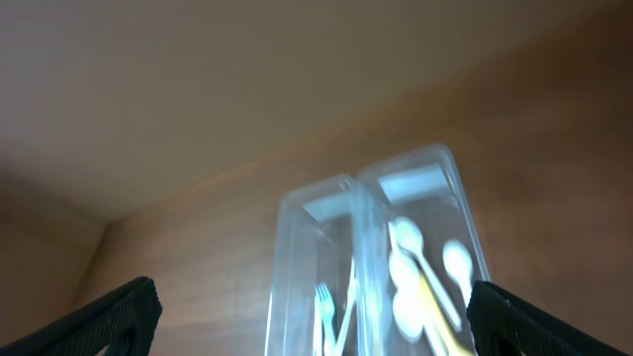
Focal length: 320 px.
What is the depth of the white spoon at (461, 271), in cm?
38.7
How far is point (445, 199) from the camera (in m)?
0.476
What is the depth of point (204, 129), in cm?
72.6
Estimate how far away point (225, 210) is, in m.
0.753
